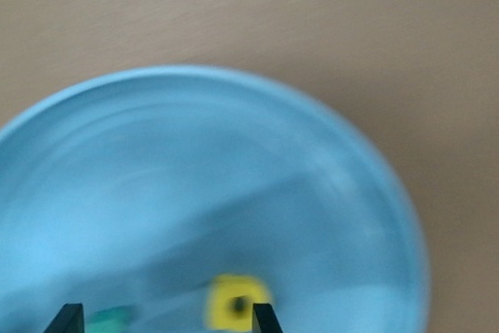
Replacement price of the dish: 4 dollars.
Range to the spot at [107, 330]? A rough figure will do.
Answer:
17 centimetres.
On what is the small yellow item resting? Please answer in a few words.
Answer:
On the blue plate
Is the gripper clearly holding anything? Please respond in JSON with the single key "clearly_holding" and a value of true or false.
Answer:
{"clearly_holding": false}
What is the blue plate at [169, 155]'s position relative to the fingertips, in the tool frame? A rough figure will do.
Answer:
Shift 0 centimetres right, 7 centimetres up and 0 centimetres forward.
gripper has to go right for the spot at [107, 330]? True or false?
Answer:
False.
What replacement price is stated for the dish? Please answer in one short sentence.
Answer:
The stated replacement price of the dish is 4 dollars.
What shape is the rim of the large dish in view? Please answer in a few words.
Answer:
Round and curved
